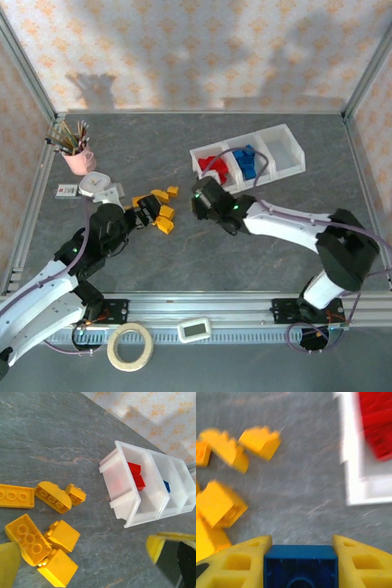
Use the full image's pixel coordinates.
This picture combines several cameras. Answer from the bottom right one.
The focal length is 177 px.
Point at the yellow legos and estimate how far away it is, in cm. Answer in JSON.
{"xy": [217, 504], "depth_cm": 18.2}
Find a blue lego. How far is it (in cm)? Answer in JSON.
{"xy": [300, 566], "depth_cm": 7.4}
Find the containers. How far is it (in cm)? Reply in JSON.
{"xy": [357, 491], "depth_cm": 15.3}
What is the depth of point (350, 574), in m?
0.06
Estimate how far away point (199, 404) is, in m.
0.27
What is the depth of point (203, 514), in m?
0.19
